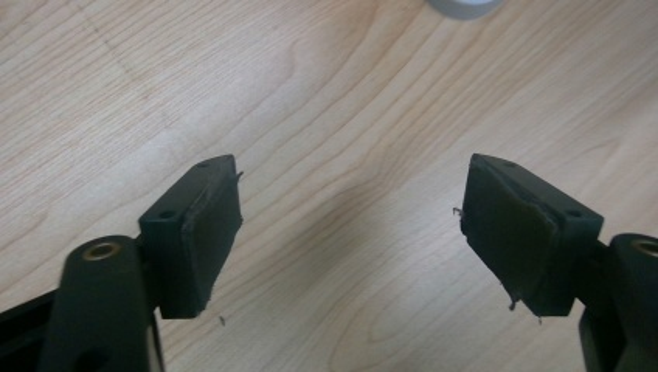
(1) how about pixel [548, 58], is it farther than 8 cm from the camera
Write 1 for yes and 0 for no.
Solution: 1
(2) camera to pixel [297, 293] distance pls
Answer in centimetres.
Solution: It's roughly 14.9 cm from the lens.
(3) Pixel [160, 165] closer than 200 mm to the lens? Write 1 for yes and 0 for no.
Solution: 1
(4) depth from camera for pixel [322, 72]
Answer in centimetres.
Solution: Roughly 16.2 cm.
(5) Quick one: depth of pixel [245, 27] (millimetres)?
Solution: That's 163 mm.
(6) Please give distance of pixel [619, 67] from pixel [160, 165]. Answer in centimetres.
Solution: 23.4 cm
